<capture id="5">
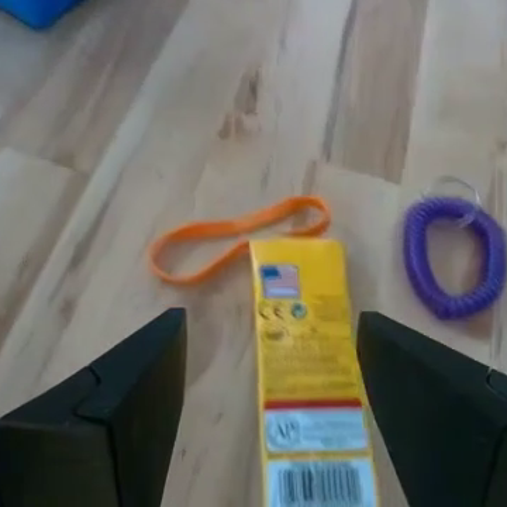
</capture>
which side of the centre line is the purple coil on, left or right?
right
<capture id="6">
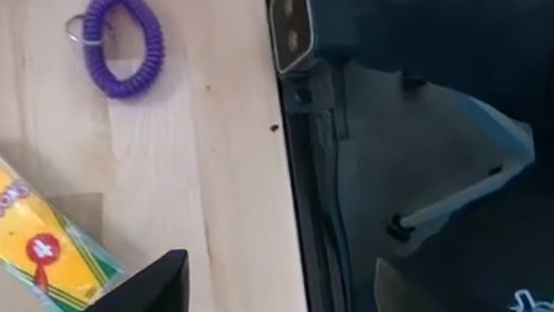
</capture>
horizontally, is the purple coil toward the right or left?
left
